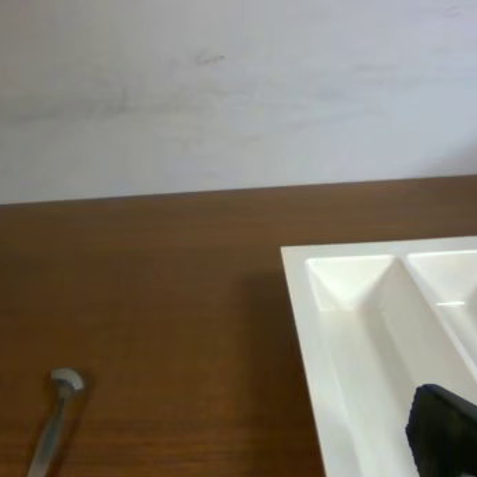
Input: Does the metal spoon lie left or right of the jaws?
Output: left
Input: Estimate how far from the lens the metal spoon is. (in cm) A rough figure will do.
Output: approx. 34 cm
